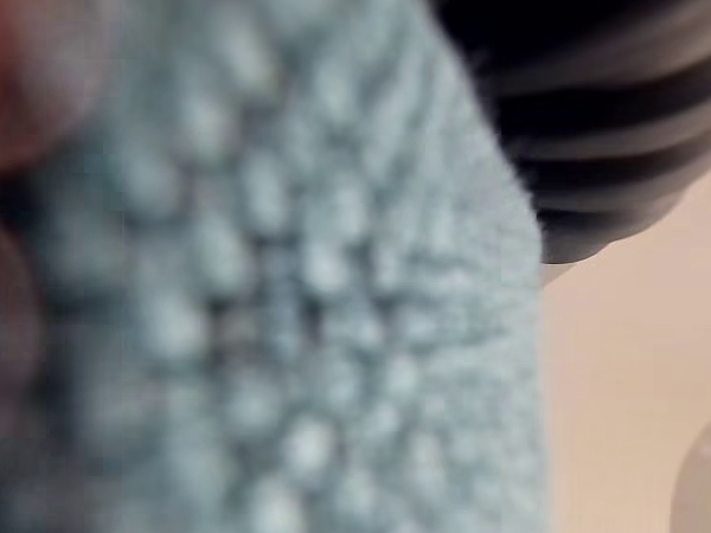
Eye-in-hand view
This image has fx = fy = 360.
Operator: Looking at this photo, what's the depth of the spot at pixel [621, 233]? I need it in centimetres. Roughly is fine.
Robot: 10
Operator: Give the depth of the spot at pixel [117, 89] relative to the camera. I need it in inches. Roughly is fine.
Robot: 4
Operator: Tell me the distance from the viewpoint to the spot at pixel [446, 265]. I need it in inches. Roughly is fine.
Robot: 4
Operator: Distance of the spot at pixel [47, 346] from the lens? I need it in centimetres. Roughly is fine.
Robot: 7
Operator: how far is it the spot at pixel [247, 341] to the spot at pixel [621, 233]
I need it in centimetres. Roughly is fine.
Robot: 10
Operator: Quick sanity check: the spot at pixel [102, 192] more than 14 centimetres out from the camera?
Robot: No.
